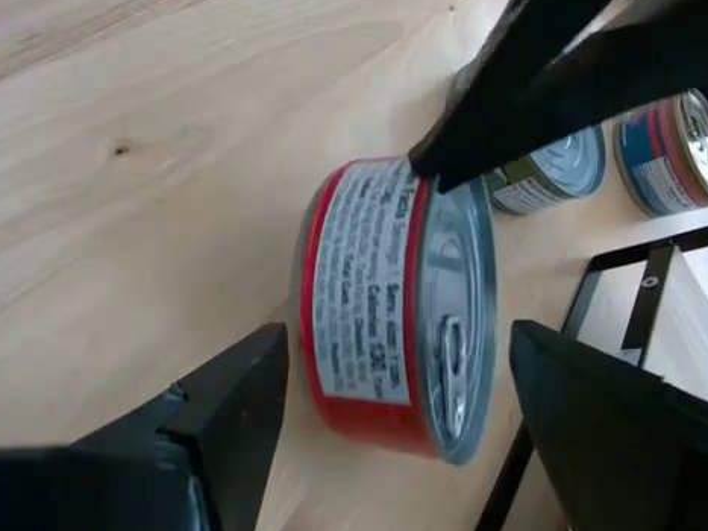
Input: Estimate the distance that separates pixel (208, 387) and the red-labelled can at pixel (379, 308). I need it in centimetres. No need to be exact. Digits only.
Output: 4
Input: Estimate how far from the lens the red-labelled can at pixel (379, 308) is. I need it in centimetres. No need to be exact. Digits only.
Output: 11
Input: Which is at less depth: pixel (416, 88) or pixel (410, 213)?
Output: pixel (410, 213)
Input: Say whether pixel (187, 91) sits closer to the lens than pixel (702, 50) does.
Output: No
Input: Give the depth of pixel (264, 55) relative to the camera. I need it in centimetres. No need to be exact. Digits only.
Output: 18
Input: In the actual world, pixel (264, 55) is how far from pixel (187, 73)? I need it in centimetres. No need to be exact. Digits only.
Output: 3
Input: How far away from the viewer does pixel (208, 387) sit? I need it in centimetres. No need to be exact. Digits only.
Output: 7
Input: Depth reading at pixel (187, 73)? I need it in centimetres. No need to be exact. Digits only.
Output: 16
